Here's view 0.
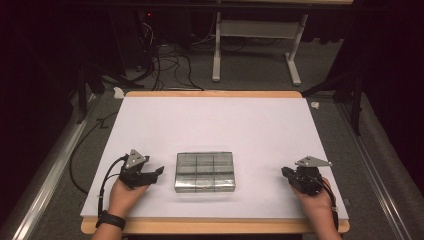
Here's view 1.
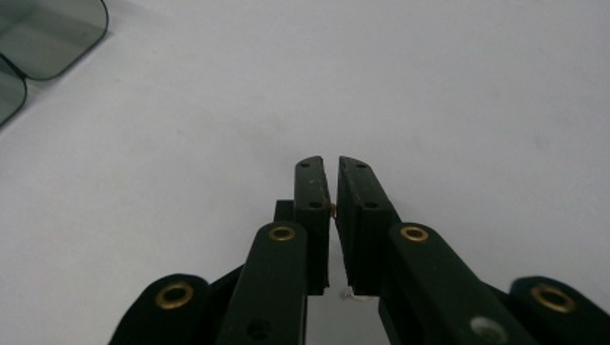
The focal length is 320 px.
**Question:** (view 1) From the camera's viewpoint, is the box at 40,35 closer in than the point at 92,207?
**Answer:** no

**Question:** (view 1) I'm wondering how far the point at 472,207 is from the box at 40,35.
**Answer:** approx. 25.1 centimeters

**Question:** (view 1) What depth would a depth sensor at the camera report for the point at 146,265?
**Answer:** approx. 12.3 centimeters

